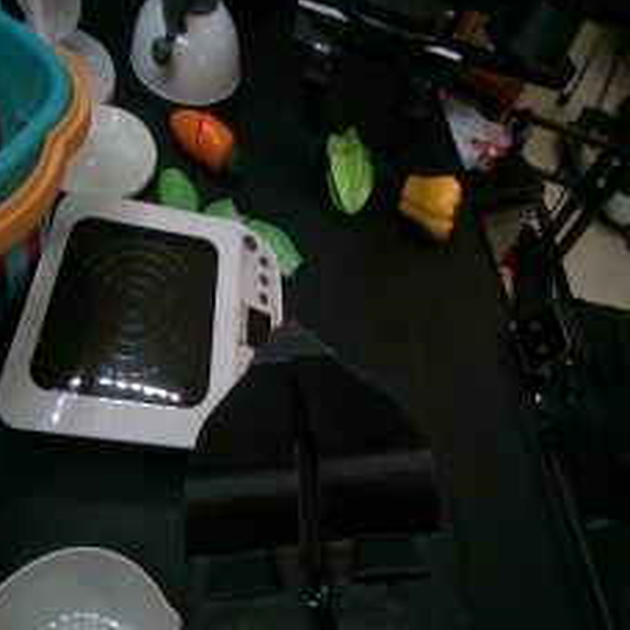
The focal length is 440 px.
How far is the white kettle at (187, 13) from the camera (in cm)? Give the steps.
Actual size ≈ 9.0 cm
Endpoints: (139, 13), (227, 13)
Apparent size = 227 - 139 = 88 px
Distance = focal length · actual size / apparent size = 440 · 9.0 / 88 = 45.0 cm
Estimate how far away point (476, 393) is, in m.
0.36
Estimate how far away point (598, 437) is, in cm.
38.1
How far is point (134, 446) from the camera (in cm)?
25.7
